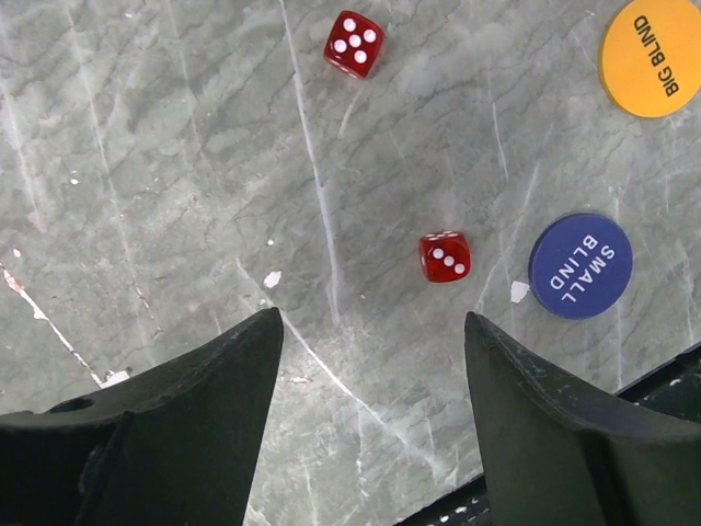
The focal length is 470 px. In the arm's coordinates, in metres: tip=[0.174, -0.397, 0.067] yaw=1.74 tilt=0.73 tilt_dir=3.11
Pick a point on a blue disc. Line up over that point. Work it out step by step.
Blue disc: at (581, 265)
Going straight down, the gripper lands at: (355, 286)
Gap right in the image ≈ 0.099 m
Gap up in the image ≈ 0.007 m
Image right, in the arm's axes = (cos(yaw), sin(yaw)) = (cos(1.74), sin(1.74)) = (-0.168, 0.986)
Image up, in the arm's axes = (-sin(yaw), cos(yaw)) = (-0.986, -0.168)
Move = gap right · image right + gap up · image up = 0.099 · (-0.168, 0.986) + 0.007 · (-0.986, -0.168) = (-0.024, 0.096) m
Target = tip + move = (0.174, -0.397) + (-0.024, 0.096) = (0.150, -0.301) m
Length of the move = √((-0.024)² + 0.096²) = 0.099 m
Lined up before moving (within 0.02 m)? 0.099 ≥ 0.02, so no
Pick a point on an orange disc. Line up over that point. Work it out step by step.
Orange disc: at (654, 59)
Going straight down, the gripper lands at: (355, 286)
Gap right in the image ≈ 0.122 m
Gap up in the image ≈ 0.094 m
Image right, in the arm's axes = (cos(yaw), sin(yaw)) = (cos(1.74), sin(1.74)) = (-0.168, 0.986)
Image up, in the arm's axes = (-sin(yaw), cos(yaw)) = (-0.986, -0.168)
Move = gap right · image right + gap up · image up = 0.122 · (-0.168, 0.986) + 0.094 · (-0.986, -0.168) = (-0.113, 0.104) m
Target = tip + move = (0.174, -0.397) + (-0.113, 0.104) = (0.061, -0.293) m
Length of the move = √((-0.113)² + 0.104²) = 0.154 m
Lined up before moving (within 0.02 m)? 0.154 ≥ 0.02, so no
